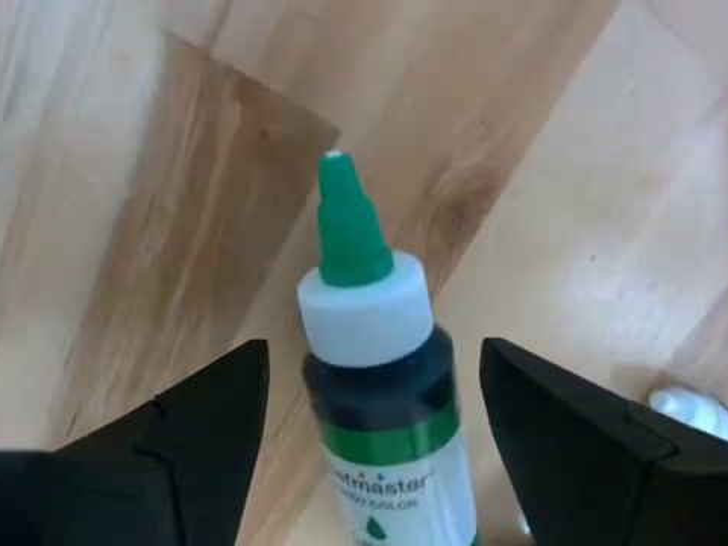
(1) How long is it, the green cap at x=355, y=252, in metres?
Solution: Best guess, 0.024 m.
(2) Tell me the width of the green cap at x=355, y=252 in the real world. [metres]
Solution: Looks like 0.011 m.
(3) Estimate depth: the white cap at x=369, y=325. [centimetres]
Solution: Looks like 9.6 cm.
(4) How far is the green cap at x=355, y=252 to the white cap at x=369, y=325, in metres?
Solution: Somewhere around 0.014 m.
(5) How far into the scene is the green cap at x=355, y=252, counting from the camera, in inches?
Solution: That's 3.8 in.
